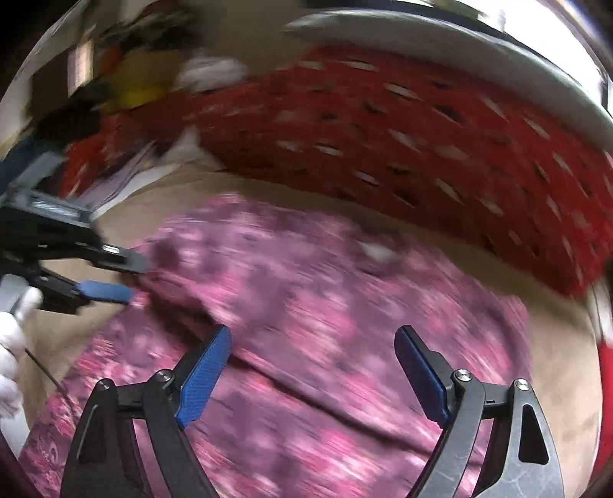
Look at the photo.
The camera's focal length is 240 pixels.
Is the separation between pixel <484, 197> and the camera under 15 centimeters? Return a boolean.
False
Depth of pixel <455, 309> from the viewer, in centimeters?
22.7 centimeters
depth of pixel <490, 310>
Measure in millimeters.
225 millimeters
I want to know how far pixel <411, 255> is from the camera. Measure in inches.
11.3 inches
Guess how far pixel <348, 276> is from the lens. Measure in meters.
0.249 meters
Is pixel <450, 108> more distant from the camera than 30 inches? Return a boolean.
False
